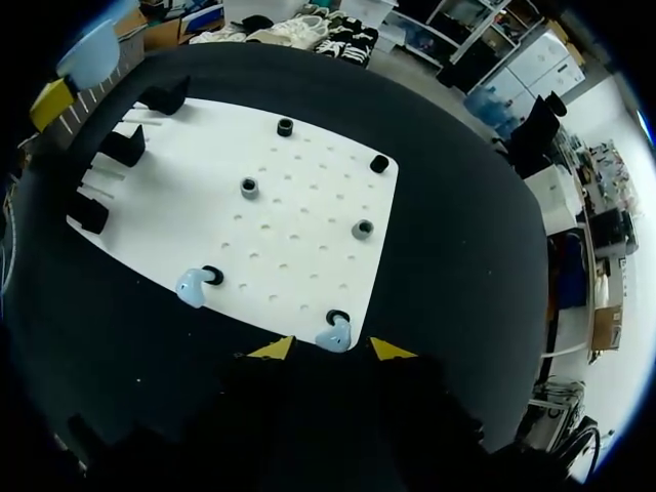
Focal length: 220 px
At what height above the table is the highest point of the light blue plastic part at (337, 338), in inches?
1.7 inches.
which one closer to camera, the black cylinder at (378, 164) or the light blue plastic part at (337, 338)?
The light blue plastic part.
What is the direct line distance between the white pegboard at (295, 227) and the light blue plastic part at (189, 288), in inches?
3.0 inches.
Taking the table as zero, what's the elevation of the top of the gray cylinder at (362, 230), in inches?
0.8 inches.
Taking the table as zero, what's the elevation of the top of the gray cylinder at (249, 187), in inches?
0.8 inches.
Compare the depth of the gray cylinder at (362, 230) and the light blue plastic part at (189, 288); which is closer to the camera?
The light blue plastic part.
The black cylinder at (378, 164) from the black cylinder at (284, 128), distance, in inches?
3.1 inches.
